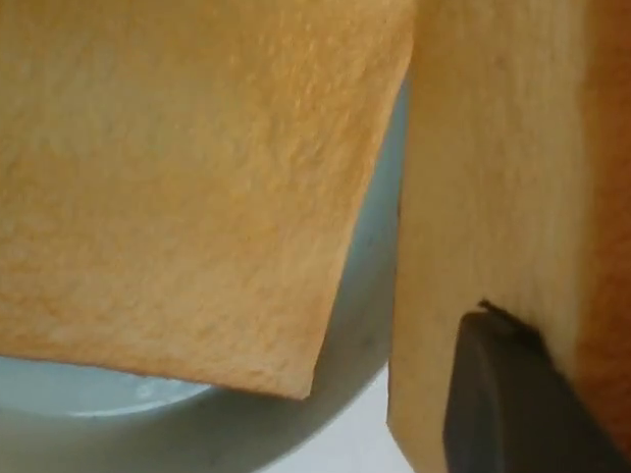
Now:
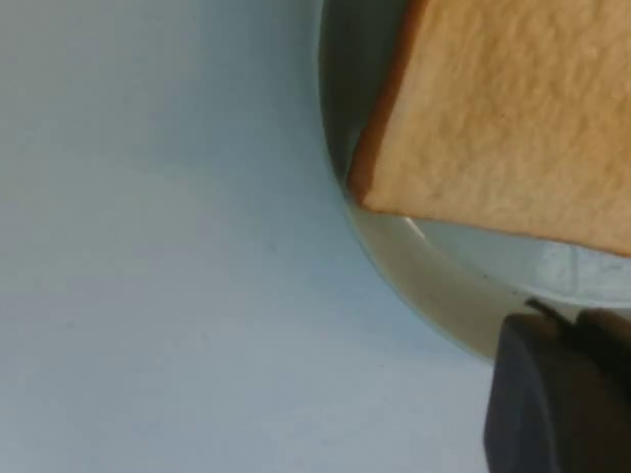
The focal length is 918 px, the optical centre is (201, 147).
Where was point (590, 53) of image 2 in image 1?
[103, 177]
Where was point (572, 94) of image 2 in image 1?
[87, 216]
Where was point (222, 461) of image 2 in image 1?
out of view
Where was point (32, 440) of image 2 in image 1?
out of view
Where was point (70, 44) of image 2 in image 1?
out of view
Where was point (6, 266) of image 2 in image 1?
out of view
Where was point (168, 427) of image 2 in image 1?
out of view
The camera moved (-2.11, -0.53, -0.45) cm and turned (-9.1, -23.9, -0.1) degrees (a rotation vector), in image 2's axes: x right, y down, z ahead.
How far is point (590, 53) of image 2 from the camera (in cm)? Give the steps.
Match in image 1: (103, 177)
Lens distortion: small
Without the rotation = (103, 177) rotated by (9.1, 23.9, 0.1) degrees = (498, 27)
Parallax in x = 498 - 590 = -92 px
Pixels from centre = 498 - 201 = 297 px
Depth = (focal length × move right - pixels from centre × move ahead) / parallax = (918 × (-2.11) - 297 × (-0.45)) / (-92) = (-1936.98 - (-133.65)) / (-92) = -1803.33 / (-92) = 19.6 cm
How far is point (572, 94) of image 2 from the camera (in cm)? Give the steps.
Match in image 1: (87, 216)
Lens distortion: small
Without the rotation = (87, 216) rotated by (9.1, 23.9, 0.1) degrees = (479, 68)
Parallax in x = 479 - 572 = -93 px
Pixels from centre = 479 - 201 = 278 px
Depth = (focal length × move right - pixels from centre × move ahead) / parallax = (918 × (-2.11) - 278 × (-0.45)) / (-93) = (-1936.98 - (-125.1)) / (-93) = -1811.88 / (-93) = 19.5 cm
